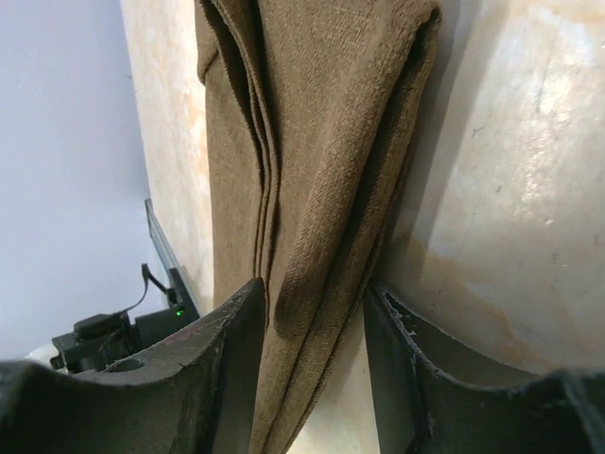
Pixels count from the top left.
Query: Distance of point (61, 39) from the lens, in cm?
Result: Approximately 59.0 centimeters.
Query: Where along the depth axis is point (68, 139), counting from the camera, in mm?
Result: Approximately 651 millimeters.
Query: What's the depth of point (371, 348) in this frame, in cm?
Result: Approximately 12.2 centimeters.
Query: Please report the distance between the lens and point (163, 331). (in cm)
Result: Approximately 49.5 centimeters.
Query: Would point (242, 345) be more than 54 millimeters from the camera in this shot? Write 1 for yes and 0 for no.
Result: 1
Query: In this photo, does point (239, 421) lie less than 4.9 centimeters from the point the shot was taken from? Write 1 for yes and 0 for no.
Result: 0
